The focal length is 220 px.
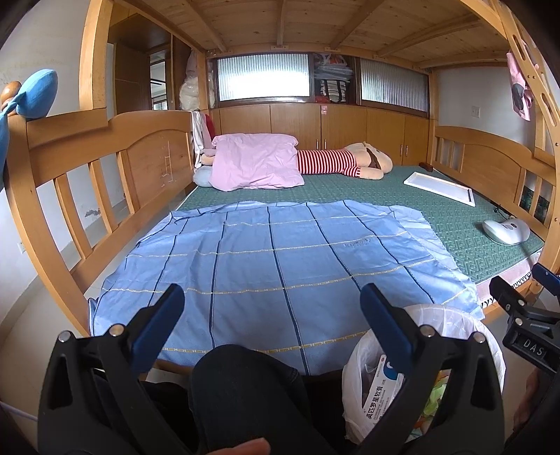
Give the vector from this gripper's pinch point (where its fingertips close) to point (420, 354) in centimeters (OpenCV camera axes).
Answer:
(5.3, 1.1, -7.8)

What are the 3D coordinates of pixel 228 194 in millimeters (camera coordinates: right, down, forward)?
(-219, -158, 1070)

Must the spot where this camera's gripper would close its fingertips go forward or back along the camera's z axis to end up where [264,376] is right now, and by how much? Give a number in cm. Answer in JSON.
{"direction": "forward", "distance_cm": 7.9}

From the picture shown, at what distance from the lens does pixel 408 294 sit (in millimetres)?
413

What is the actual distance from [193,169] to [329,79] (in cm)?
135.0

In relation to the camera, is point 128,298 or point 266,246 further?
point 266,246

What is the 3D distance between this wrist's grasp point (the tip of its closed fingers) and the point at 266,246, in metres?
0.506

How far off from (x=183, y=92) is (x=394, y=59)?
1759mm

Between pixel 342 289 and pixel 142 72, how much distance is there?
3.306 metres

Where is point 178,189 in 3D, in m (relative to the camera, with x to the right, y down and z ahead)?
(-0.480, -0.184, 1.031)

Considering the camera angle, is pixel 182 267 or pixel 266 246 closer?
pixel 182 267

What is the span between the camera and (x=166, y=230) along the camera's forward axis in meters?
0.747

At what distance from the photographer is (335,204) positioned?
2.880ft

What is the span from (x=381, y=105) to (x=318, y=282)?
169.1 centimetres

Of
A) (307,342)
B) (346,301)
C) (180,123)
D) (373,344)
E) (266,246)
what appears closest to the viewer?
(373,344)

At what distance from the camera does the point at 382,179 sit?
3.961ft

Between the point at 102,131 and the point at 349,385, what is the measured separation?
0.810 m

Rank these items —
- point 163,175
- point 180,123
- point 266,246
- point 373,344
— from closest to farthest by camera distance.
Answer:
point 373,344 → point 266,246 → point 163,175 → point 180,123

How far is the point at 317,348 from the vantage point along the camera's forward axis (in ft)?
1.115

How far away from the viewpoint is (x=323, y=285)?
476mm

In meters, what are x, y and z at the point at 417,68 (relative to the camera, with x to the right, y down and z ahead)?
(1.250, -1.343, 1.142)

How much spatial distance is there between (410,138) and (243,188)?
154.6cm

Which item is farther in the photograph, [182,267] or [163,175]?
[163,175]

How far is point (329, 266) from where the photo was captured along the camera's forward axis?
0.535 m

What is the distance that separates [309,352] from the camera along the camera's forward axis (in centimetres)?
33.7

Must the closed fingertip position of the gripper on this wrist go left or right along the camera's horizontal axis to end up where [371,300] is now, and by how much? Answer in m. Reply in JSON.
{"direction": "right", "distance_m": 0.048}

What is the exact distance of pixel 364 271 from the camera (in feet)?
1.651
